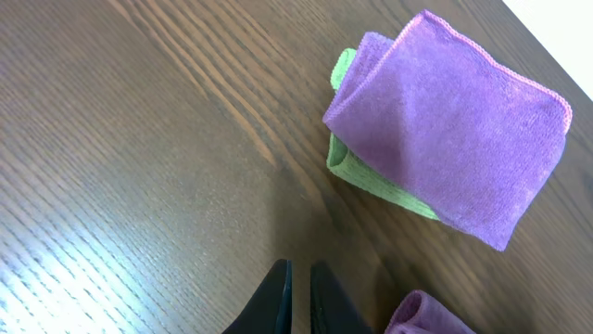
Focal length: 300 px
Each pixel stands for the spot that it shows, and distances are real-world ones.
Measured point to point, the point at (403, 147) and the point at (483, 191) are 6.4 centimeters apart.
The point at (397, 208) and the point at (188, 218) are 17.2 centimeters apart.
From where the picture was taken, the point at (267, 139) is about 24.4 centimeters away.
